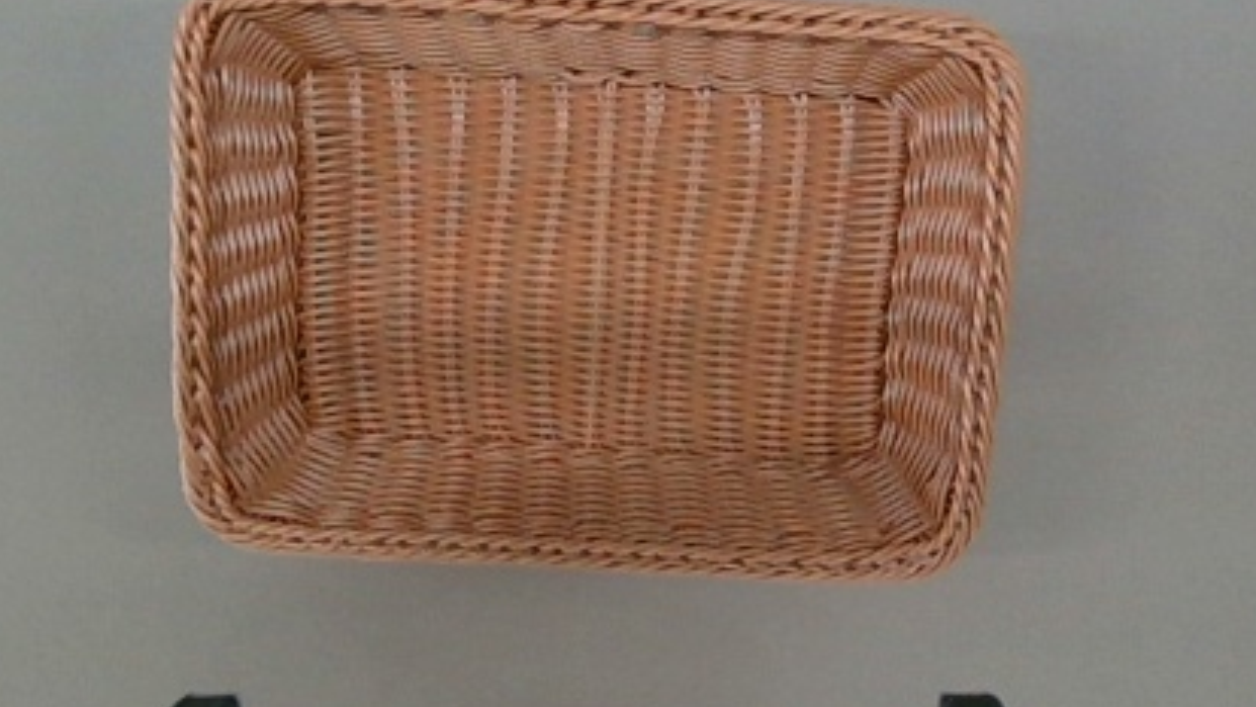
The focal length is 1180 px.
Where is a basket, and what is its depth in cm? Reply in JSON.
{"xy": [587, 277], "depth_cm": 54.1}
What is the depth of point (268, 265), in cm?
51.5
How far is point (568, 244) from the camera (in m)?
0.538
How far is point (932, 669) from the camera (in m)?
0.577
